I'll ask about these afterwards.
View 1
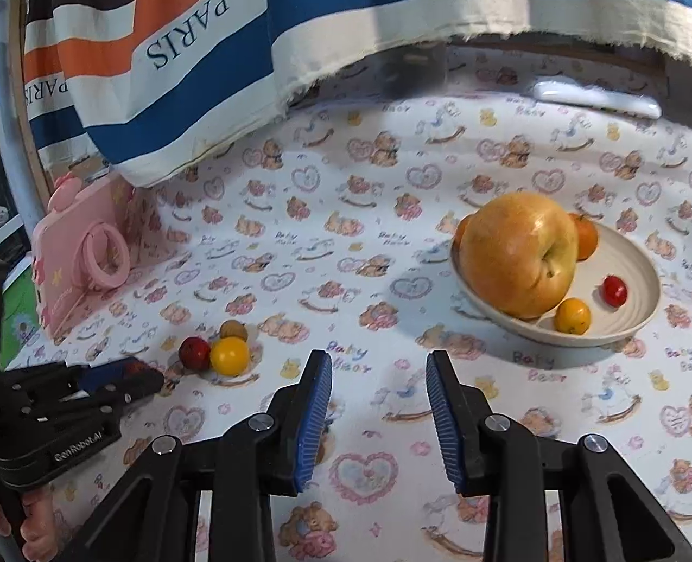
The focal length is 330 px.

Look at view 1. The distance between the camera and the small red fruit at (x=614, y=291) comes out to 8 inches.
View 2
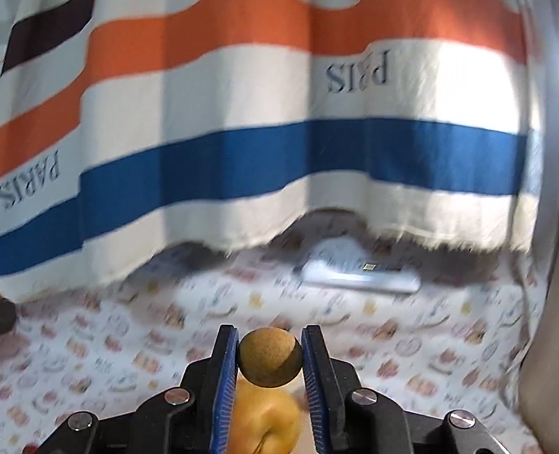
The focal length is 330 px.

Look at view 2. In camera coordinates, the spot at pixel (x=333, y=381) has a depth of 3 inches.
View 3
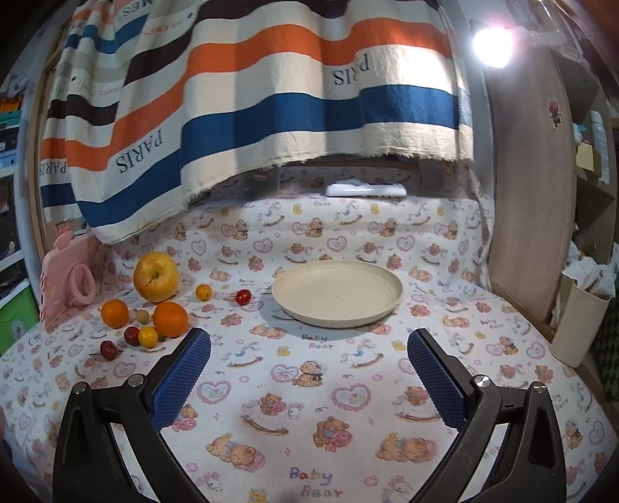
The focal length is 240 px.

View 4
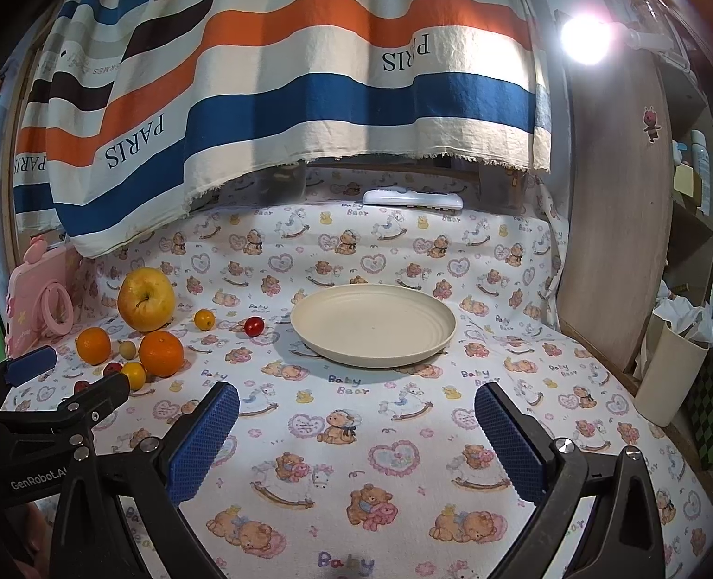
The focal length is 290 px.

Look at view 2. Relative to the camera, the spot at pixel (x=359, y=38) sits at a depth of 12 inches.
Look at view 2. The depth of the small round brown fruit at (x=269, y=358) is 4 inches.
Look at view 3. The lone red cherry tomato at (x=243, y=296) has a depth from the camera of 14 inches.
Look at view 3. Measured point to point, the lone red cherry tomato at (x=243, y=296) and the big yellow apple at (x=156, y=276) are 6 inches apart.
